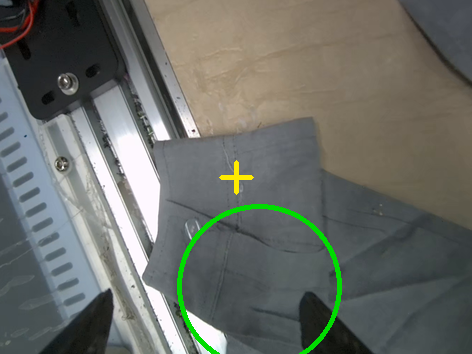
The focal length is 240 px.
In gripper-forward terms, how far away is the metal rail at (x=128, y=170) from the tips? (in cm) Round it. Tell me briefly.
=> 8 centimeters ahead.
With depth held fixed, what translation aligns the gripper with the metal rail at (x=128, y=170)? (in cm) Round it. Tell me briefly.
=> I'd say 5 centimeters left and 2 centimeters up.
